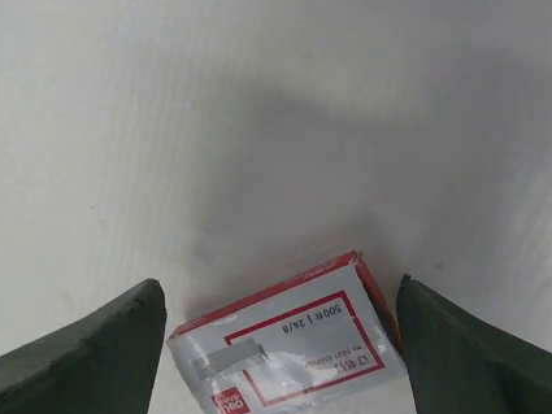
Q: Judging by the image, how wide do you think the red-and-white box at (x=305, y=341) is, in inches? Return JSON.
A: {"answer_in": 1.5}
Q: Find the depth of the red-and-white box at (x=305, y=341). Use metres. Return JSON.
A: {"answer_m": 0.147}
